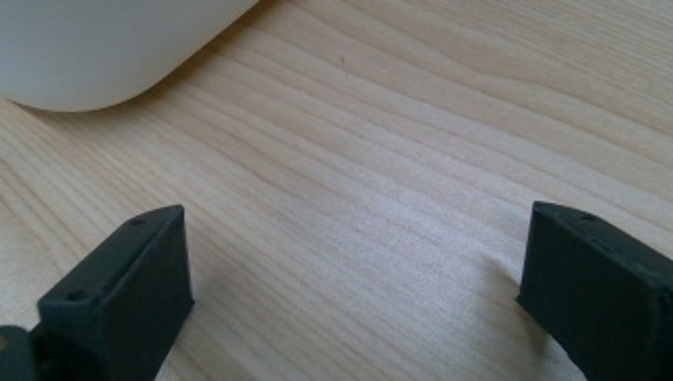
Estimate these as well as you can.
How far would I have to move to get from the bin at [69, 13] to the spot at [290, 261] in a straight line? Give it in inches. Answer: Taking depth into account, the bin at [69, 13] and the spot at [290, 261] are 2.9 in apart.
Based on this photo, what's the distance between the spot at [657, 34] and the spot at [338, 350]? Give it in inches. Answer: The real-world distance between the spot at [657, 34] and the spot at [338, 350] is approximately 5.8 in.
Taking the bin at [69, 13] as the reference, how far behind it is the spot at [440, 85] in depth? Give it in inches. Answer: The additional distance from the camera to the spot at [440, 85], beyond the bin at [69, 13], is 1.7 in.
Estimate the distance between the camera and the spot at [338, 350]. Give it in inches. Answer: In this image, the depth of the spot at [338, 350] is roughly 3.9 in.
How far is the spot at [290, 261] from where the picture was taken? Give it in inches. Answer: Seen from the camera, the spot at [290, 261] lies at a depth of 4.3 in.
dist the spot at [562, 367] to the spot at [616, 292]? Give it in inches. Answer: From the spot at [562, 367] to the spot at [616, 292] it is 1.6 in.
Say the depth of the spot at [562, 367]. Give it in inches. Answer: Along the camera's viewing axis, the spot at [562, 367] is 3.9 in out.
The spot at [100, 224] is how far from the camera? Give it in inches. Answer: The distance between the lens and the spot at [100, 224] is 4.5 in.
